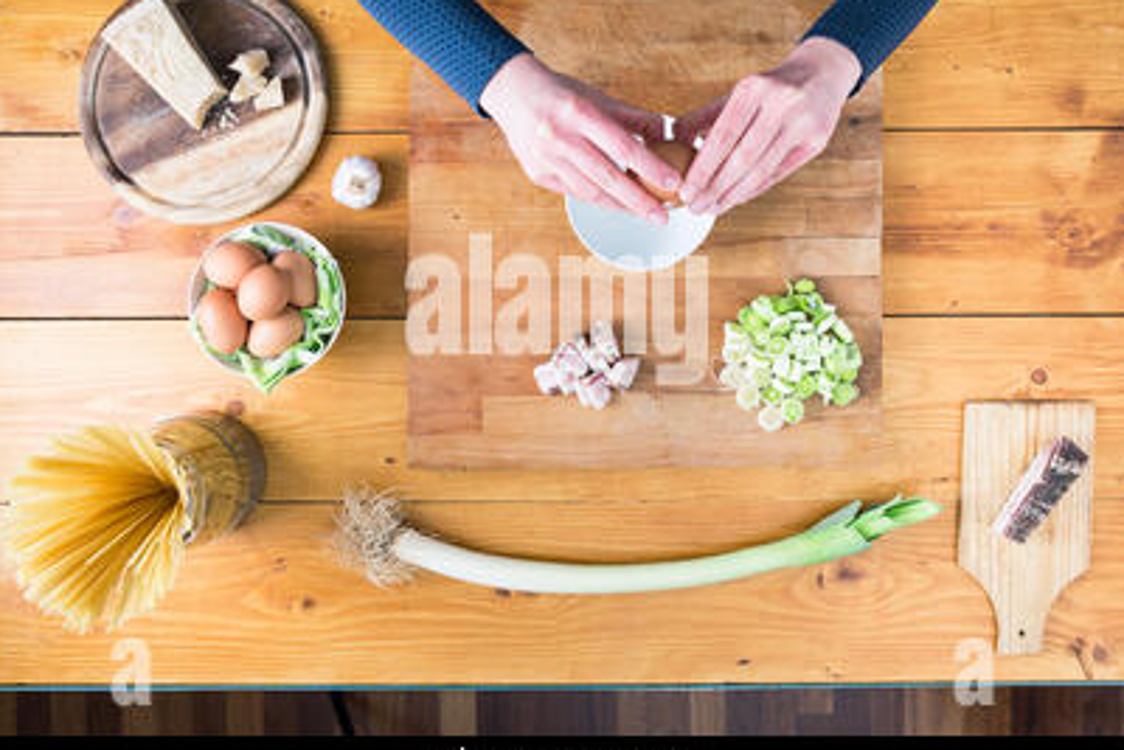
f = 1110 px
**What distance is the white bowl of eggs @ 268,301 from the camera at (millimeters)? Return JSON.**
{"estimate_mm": 949}

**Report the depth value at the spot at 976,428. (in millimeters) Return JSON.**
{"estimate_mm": 1072}

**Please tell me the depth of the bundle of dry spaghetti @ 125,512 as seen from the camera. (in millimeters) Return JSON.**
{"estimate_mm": 910}

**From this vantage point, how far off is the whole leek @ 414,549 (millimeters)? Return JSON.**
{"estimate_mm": 1050}

